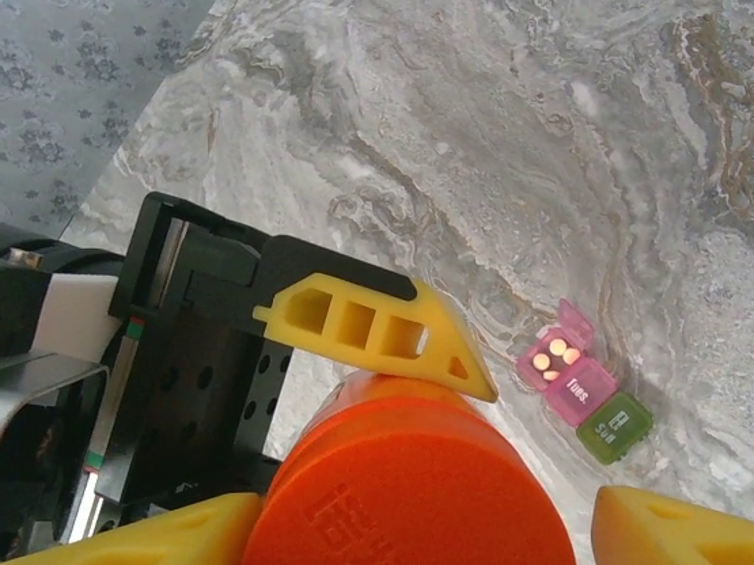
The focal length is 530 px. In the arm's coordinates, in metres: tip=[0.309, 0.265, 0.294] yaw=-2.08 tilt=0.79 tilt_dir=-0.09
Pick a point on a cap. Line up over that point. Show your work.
Cap: pixel (408, 531)
Going straight down, the gripper lands at: (429, 515)
Error right in the image: about 0.004 m
Error up in the image: about 0.000 m
Image right, in the arm's axes = (cos(yaw), sin(yaw)) = (cos(-2.08), sin(-2.08)) = (-0.487, -0.873)
Image up, in the arm's axes = (-sin(yaw), cos(yaw)) = (0.873, -0.487)
Move = error right * image right + error up * image up = 0.004 * (-0.487, -0.873) + 0.000 * (0.873, -0.487) = (-0.002, -0.003) m
Target = tip + move = (0.309, 0.265) + (-0.002, -0.003) = (0.307, 0.262) m
Distance to move = sqrt((-0.002)^2 + (-0.003)^2) = 0.004 m
Lined up to begin with (within 0.02 m)? 0.004 < 0.02, so yes
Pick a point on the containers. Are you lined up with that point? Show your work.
Containers: pixel (584, 393)
Going straight down, the gripper lands at: (429, 515)
Error right in the image: about 0.003 m
Error up in the image: about 0.048 m
Image right, in the arm's axes = (cos(yaw), sin(yaw)) = (cos(-2.08), sin(-2.08)) = (-0.487, -0.873)
Image up, in the arm's axes = (-sin(yaw), cos(yaw)) = (0.873, -0.487)
Move = error right * image right + error up * image up = 0.003 * (-0.487, -0.873) + 0.048 * (0.873, -0.487) = (0.040, -0.026) m
Target = tip + move = (0.309, 0.265) + (0.040, -0.026) = (0.349, 0.239) m
Distance to move = sqrt(0.040^2 + (-0.026)^2) = 0.048 m
Lined up (within 0.02 m)? 0.048 >= 0.02, so no
